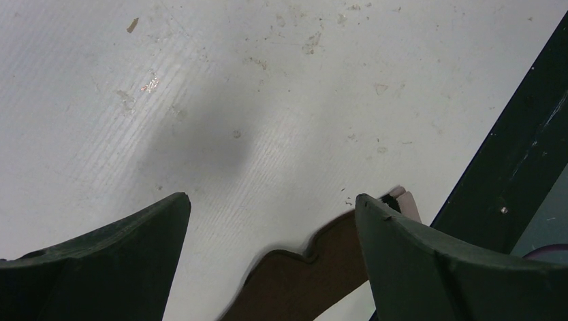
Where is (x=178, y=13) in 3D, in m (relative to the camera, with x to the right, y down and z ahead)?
(-0.080, -0.111, 0.221)

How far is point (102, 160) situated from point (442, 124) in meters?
0.32

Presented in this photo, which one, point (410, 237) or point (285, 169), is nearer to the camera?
point (410, 237)

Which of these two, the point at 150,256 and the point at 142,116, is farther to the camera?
the point at 142,116

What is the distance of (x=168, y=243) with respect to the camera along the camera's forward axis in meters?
0.12

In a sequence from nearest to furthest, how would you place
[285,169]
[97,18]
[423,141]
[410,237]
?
1. [410,237]
2. [97,18]
3. [285,169]
4. [423,141]

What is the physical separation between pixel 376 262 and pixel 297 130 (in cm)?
16.7

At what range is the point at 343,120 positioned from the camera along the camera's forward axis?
0.28m

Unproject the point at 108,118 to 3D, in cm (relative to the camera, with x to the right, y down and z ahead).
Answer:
(-13.2, -3.2, 22.0)

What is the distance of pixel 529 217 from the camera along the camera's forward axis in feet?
1.22

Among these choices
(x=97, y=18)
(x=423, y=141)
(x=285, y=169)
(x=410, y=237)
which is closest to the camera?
(x=410, y=237)

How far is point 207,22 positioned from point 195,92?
0.05 meters

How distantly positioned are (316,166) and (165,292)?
0.600 feet

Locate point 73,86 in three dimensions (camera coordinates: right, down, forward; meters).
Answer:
(-0.152, -0.054, 0.210)

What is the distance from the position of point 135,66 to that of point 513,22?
1.222 ft

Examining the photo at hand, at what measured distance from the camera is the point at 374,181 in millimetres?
299

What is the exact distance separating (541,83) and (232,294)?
411mm

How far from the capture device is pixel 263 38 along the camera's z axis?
0.24 meters

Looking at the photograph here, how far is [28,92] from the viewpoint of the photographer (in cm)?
20.3

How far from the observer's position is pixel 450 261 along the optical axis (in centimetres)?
6.5

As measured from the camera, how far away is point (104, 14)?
207 mm

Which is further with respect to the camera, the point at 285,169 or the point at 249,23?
the point at 285,169

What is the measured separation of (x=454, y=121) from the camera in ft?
1.03
